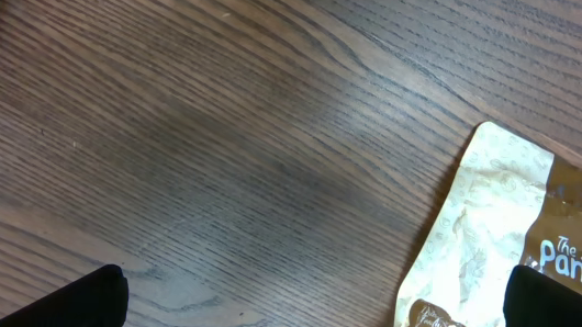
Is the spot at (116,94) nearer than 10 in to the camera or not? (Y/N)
Y
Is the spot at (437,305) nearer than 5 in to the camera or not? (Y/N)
N
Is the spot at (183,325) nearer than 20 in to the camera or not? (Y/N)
Y
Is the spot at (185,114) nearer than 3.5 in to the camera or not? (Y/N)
N
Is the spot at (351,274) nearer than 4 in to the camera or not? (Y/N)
N
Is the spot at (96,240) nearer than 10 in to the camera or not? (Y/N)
Y
